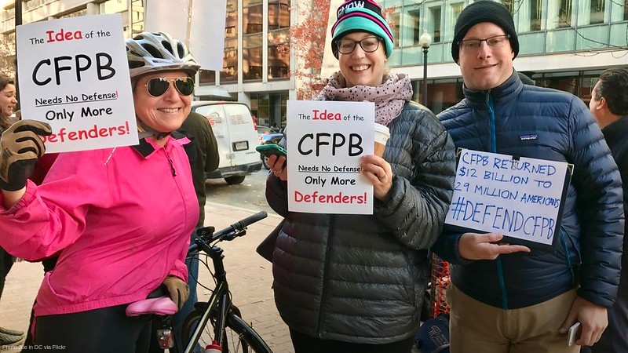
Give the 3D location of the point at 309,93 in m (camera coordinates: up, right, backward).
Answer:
(4.47, -0.23, -26.19)

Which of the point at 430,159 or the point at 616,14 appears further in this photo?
the point at 616,14

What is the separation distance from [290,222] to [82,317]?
0.87 metres

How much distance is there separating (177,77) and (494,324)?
1.75 m

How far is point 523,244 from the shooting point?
197 cm

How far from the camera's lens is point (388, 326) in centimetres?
190

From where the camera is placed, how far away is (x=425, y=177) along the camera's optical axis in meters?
1.94

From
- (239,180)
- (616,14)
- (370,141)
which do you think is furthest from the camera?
(616,14)

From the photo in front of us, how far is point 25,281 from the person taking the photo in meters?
5.64

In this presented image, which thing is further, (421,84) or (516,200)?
(421,84)

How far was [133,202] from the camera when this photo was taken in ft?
5.97

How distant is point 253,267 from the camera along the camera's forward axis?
20.6 ft

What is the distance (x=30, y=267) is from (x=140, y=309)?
5.17 m

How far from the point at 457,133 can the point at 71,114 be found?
1.60m

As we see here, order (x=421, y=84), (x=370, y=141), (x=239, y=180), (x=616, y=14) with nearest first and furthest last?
1. (x=370, y=141)
2. (x=239, y=180)
3. (x=616, y=14)
4. (x=421, y=84)

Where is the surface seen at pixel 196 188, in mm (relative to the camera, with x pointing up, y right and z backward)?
(-104, -1007, -4164)

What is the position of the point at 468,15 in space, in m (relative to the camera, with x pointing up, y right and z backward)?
(0.71, 0.68, -2.14)

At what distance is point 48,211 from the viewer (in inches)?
63.5

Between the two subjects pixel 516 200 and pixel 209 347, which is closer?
pixel 516 200

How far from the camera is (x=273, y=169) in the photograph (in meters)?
1.98

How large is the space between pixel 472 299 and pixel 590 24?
75.7 ft

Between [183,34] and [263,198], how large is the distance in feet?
28.5

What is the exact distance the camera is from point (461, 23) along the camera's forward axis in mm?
2186
